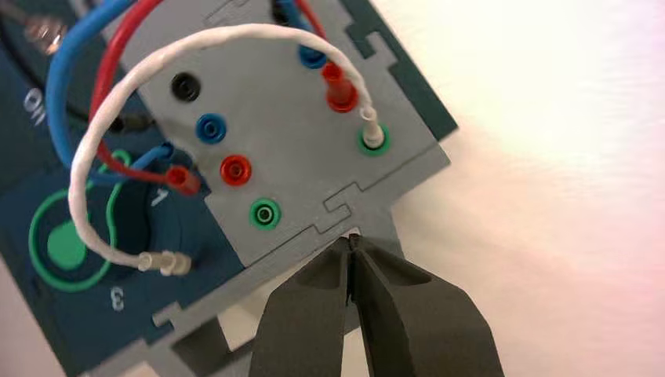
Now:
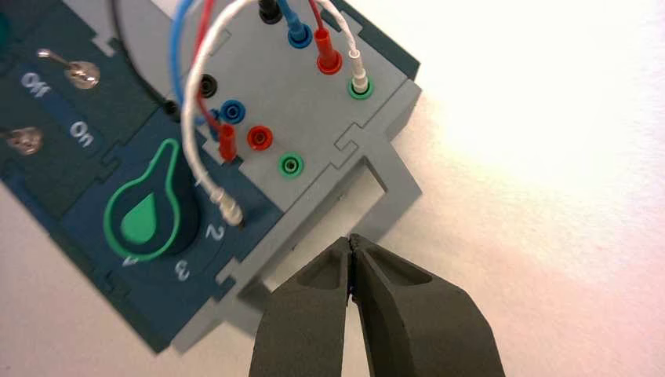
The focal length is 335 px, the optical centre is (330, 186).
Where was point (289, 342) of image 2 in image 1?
on the gripper
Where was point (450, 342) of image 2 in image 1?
on the gripper
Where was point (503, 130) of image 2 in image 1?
[605, 48]
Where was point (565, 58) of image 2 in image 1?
out of view
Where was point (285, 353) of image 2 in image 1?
on the gripper
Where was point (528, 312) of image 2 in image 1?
[629, 273]
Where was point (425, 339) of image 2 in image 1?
on the gripper
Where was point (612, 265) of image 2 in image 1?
out of view
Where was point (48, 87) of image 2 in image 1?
out of view
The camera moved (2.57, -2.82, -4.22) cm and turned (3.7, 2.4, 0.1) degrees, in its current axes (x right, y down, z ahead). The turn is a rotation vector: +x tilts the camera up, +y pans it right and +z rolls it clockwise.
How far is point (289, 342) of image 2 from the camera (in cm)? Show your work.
Match in image 1: it moves with the camera, so can't triangulate
Estimated depth ~ 7.0 cm
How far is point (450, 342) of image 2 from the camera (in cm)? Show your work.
Match in image 1: it moves with the camera, so can't triangulate
Estimated depth ~ 7.0 cm
